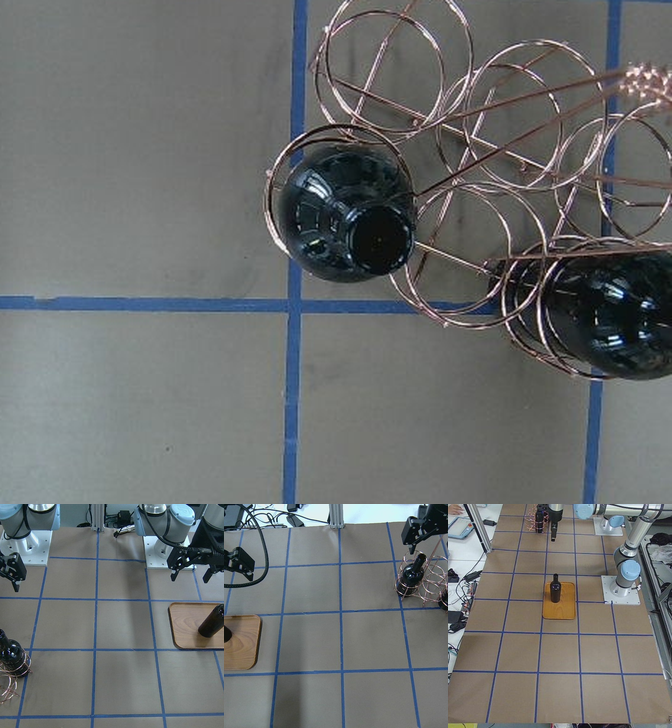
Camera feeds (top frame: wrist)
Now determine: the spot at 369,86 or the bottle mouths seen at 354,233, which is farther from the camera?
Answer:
the spot at 369,86
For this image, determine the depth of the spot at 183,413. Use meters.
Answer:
~0.489m
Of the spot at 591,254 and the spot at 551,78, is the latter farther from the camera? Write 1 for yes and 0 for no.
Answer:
1
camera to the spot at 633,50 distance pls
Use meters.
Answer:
~0.520m
